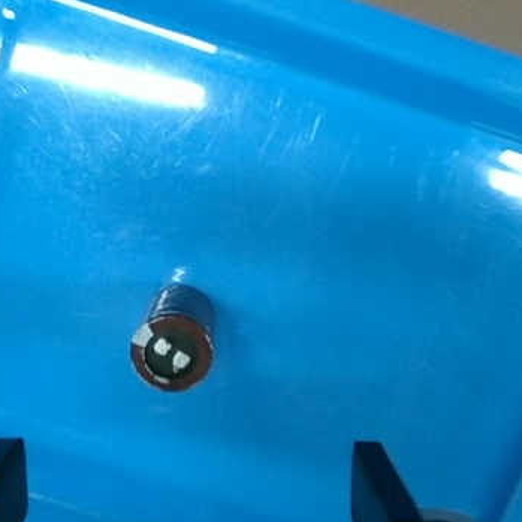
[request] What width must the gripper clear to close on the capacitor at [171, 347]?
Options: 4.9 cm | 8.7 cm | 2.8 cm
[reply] 2.8 cm
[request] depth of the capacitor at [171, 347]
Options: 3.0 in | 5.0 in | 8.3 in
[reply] 8.3 in
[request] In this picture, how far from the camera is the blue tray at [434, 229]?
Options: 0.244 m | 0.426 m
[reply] 0.244 m
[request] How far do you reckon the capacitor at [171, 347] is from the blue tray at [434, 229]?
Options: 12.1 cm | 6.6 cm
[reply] 12.1 cm
